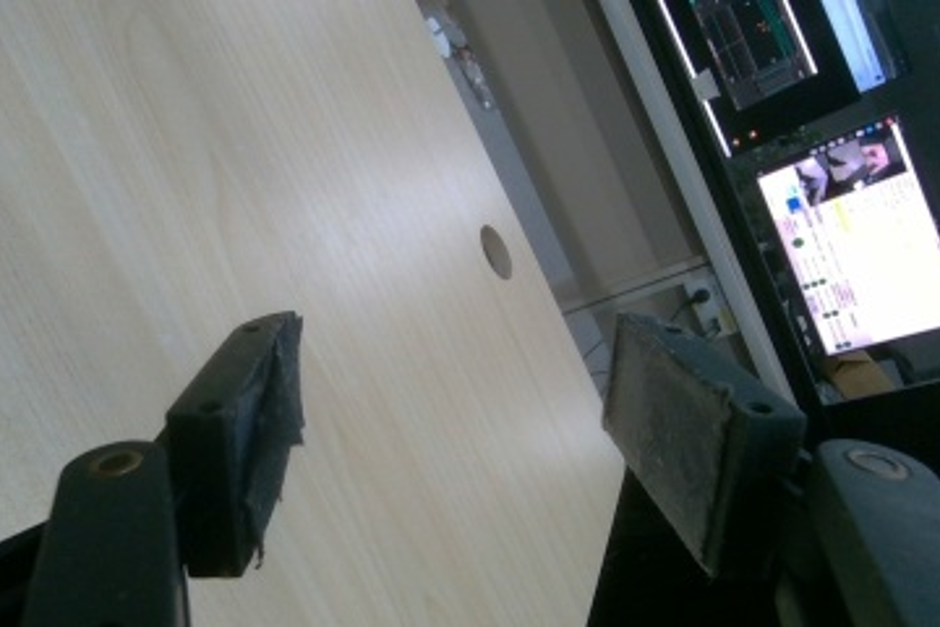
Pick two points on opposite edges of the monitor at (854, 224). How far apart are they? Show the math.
Real size ~ 47.3 cm
Endpoints: (824, 141), (895, 337)
Size in the image = sqrt((895 - 824)**2 + (337 - 141)**2) = 208 px
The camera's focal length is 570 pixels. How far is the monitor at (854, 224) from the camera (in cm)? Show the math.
Depth = focal length * real size / size in the image = 570 * 47.3 / 208 = 129.6 cm
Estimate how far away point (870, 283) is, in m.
1.28
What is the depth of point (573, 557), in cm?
42.1
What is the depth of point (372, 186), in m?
0.36
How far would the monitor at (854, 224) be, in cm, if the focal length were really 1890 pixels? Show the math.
Depth = focal length * real size / size in the image = 1890 * 47.3 / 208 = 429.8 cm
